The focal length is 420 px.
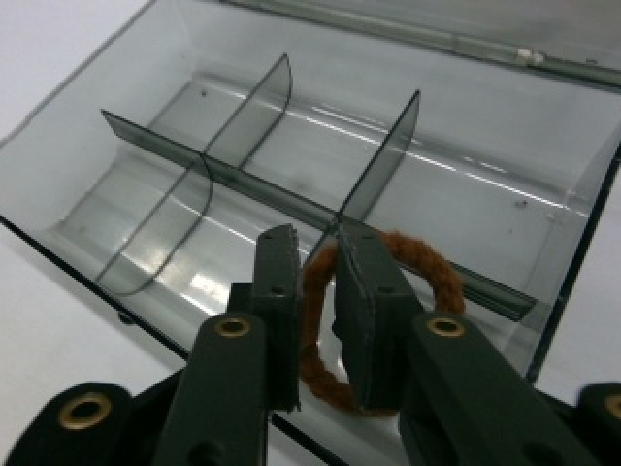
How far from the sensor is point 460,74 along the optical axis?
0.146m

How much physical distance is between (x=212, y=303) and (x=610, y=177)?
4.87 inches

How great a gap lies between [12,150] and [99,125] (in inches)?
1.50

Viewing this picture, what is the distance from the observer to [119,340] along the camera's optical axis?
0.151 meters

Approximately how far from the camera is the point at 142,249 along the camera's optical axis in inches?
5.90

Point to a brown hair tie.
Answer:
(313, 305)

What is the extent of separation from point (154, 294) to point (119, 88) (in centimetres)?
9.3

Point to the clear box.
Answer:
(109, 146)

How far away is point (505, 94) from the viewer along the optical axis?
0.467 ft

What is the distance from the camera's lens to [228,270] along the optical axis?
0.519 ft

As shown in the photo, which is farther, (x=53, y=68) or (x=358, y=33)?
(x=53, y=68)

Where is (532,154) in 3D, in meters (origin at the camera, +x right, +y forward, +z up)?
(0.078, 0.154, 0.028)

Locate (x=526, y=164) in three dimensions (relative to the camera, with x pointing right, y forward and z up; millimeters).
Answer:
(78, 158, 25)

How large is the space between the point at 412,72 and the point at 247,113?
64mm

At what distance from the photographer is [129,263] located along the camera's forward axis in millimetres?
156

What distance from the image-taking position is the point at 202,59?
20.8 cm

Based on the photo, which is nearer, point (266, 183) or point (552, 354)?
point (552, 354)

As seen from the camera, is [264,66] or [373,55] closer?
[373,55]

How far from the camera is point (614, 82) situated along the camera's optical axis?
12.4 cm
